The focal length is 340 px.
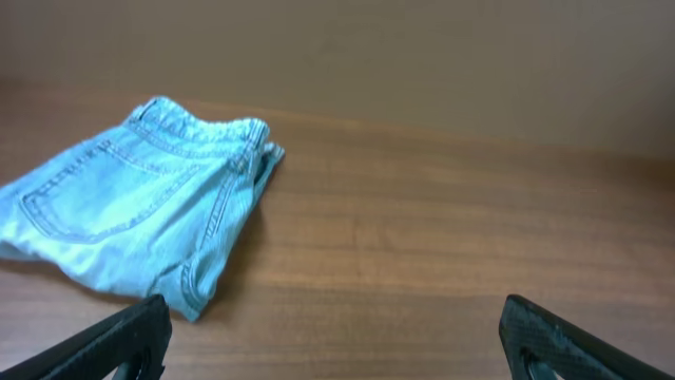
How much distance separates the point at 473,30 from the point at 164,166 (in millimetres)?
493

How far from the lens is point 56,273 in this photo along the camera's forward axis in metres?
0.285

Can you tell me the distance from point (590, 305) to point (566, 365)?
0.372 meters

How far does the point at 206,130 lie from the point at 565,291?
0.455 m

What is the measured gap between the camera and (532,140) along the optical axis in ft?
2.207

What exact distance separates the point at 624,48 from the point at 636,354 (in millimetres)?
508

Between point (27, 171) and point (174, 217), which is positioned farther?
point (27, 171)

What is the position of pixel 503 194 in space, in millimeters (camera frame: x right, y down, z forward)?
(243, 6, 502)

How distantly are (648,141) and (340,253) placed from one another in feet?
2.402

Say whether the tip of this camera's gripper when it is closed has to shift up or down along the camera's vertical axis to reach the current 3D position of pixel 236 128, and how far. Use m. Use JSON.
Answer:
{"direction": "up", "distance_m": 0.111}

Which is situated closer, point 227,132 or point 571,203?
point 227,132

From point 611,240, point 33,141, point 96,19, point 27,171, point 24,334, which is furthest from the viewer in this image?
point 96,19

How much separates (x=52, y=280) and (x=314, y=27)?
1.490ft

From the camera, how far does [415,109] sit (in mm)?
619

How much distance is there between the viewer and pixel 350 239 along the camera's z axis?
37.7 cm

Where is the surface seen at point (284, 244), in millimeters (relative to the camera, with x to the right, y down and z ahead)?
(-56, 55, 355)

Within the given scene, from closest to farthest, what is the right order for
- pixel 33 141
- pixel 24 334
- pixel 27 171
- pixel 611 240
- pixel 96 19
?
pixel 24 334, pixel 27 171, pixel 33 141, pixel 611 240, pixel 96 19

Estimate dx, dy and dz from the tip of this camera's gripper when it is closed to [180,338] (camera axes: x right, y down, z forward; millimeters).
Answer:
(-119, 79, 165)

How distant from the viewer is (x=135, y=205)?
0.318 meters

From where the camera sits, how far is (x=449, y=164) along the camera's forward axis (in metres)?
0.549

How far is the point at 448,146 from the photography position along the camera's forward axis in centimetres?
60.0

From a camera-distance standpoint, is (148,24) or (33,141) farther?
(148,24)

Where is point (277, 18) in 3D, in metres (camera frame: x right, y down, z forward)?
(-0.091, -0.260, 0.515)

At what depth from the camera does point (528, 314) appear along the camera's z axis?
8.2 centimetres

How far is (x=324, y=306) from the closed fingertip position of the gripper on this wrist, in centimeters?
22.0

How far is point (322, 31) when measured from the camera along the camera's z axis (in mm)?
529

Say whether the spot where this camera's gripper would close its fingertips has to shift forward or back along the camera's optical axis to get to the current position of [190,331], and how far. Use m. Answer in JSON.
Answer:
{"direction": "forward", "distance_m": 0.169}
